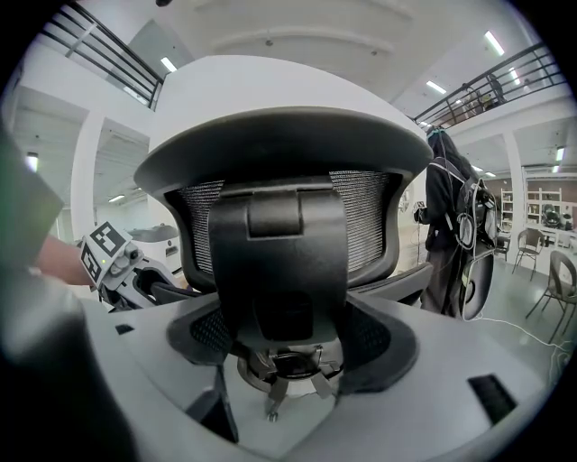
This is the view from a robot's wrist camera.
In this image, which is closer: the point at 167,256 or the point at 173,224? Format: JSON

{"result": "point at 167,256"}

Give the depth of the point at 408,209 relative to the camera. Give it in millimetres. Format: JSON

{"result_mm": 1255}

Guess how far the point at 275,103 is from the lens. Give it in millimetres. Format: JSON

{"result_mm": 1102}

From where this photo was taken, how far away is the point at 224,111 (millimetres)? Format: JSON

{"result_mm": 1119}

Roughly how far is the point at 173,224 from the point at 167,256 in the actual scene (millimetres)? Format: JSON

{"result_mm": 532}

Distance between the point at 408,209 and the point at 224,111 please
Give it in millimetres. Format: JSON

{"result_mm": 2310}

